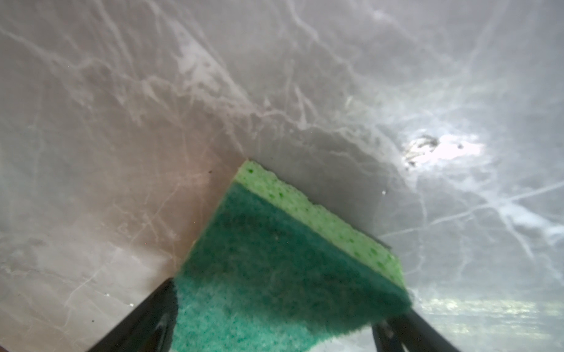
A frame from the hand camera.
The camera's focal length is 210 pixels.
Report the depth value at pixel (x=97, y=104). About 67 mm.
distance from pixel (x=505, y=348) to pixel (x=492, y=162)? About 107 mm.
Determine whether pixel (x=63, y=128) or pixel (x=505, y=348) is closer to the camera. Pixel (x=63, y=128).
